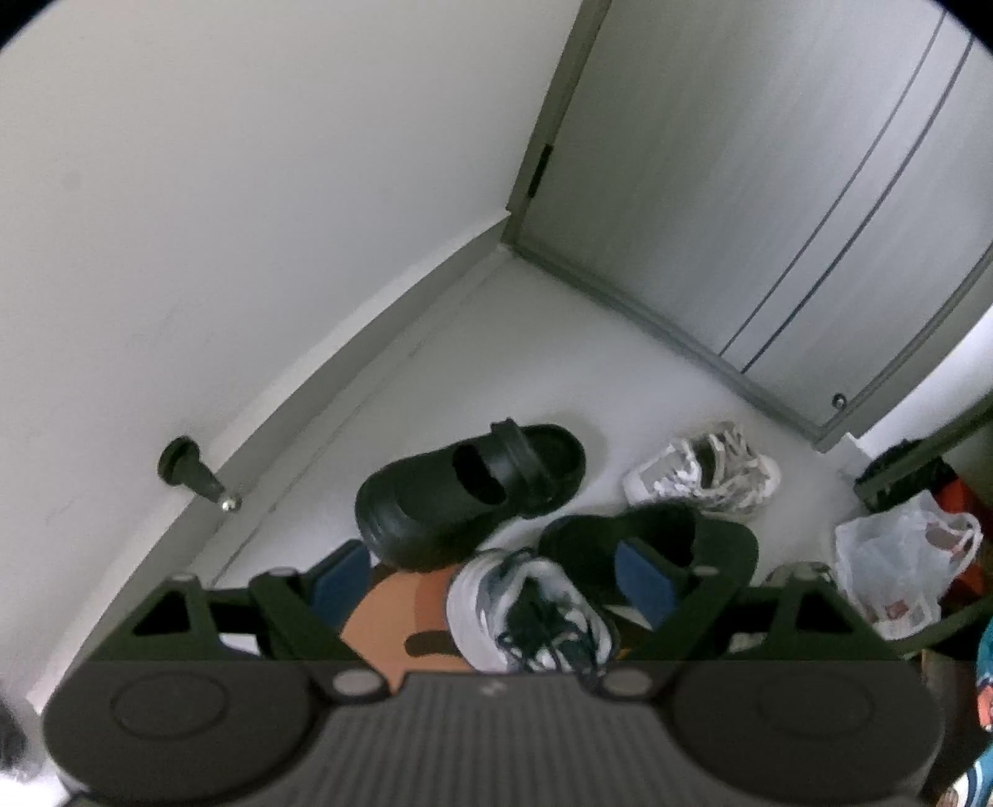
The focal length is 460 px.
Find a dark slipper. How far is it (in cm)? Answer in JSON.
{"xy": [429, 508], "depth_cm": 36.5}
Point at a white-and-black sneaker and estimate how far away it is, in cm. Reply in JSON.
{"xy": [515, 612], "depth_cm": 30.3}
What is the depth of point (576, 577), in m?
0.419
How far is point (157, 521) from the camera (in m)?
0.285
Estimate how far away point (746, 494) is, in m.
0.499
